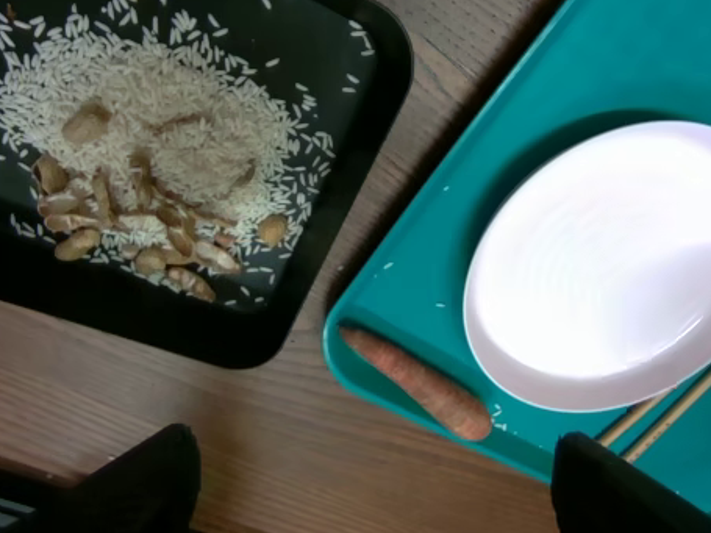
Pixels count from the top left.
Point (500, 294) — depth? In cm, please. 29.4 centimeters.
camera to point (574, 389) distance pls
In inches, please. 13.0 inches.
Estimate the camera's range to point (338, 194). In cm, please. 25.0 centimeters.
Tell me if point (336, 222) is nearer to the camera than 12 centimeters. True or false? False.
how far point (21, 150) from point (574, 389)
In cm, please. 34.2 centimeters.
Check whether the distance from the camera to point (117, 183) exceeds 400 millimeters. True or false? False.
